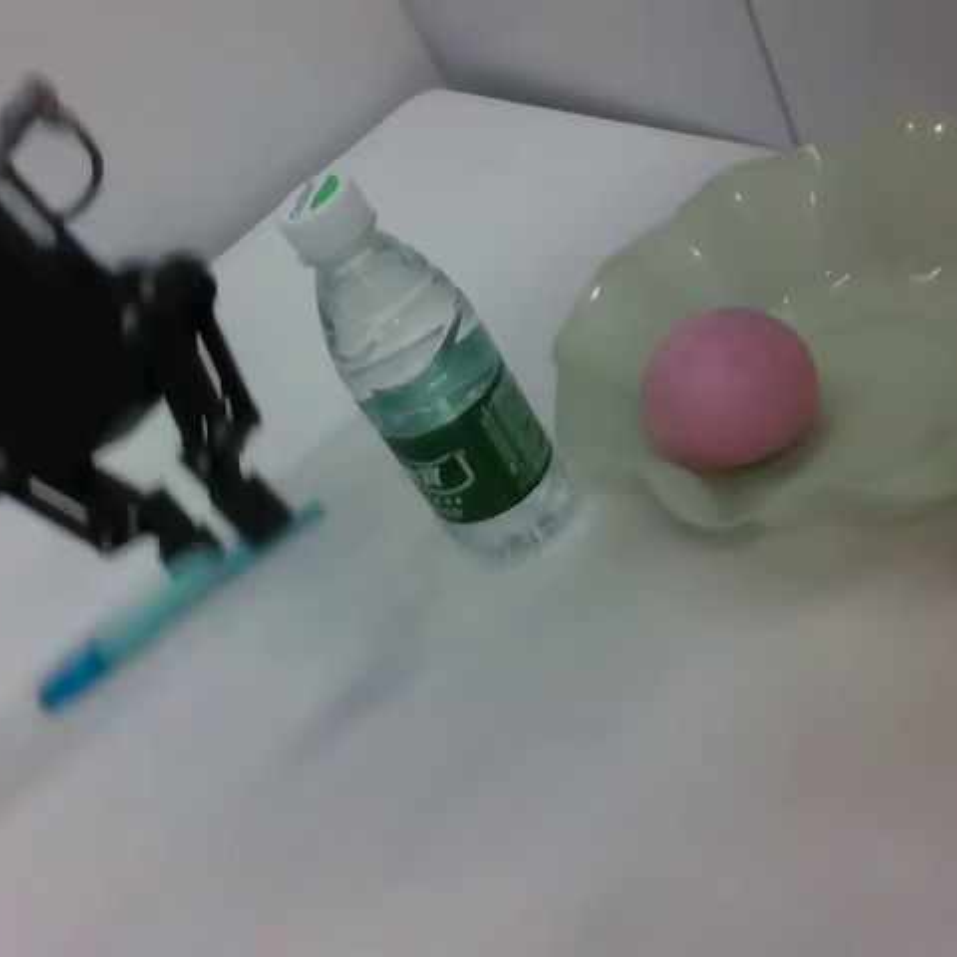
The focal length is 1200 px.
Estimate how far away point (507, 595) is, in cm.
50.0
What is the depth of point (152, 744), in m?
0.546
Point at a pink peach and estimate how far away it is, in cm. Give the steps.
Pixel: (726, 389)
Edge pixels: (642, 403), (816, 378)
Apparent span = sqrt((816 - 642)^2 + (403 - 378)^2) = 176 px
Real span ≈ 6.4 cm
Distance from the camera = focal length * real span / apparent span = 1200 * 6.4 / 176 = 43.6 cm
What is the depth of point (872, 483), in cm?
44.5
